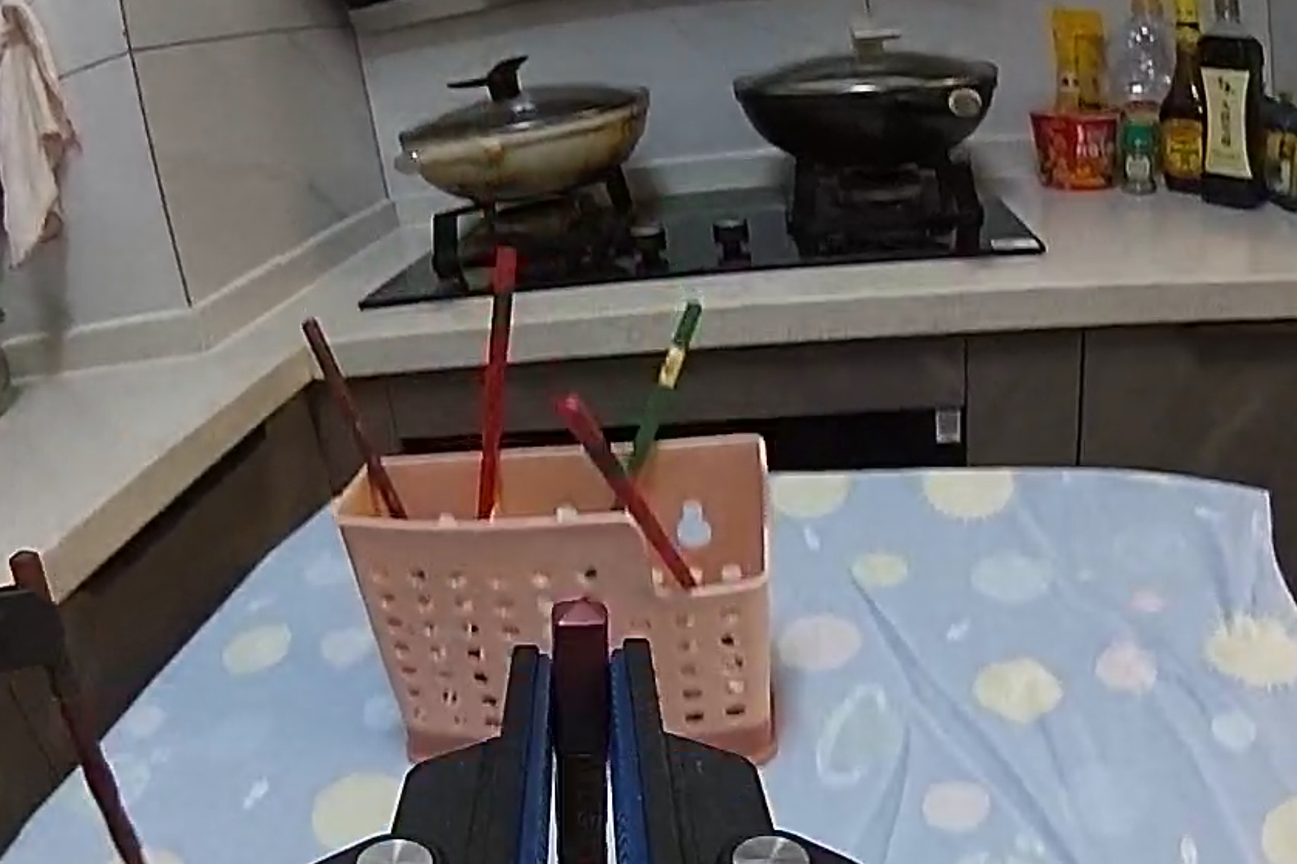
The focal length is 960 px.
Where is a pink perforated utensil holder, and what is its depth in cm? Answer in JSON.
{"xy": [453, 591], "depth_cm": 40.8}
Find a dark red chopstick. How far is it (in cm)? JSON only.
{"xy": [582, 424], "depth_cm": 31.6}
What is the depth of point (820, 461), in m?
0.940
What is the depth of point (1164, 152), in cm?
106.5
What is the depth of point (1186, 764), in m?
0.365
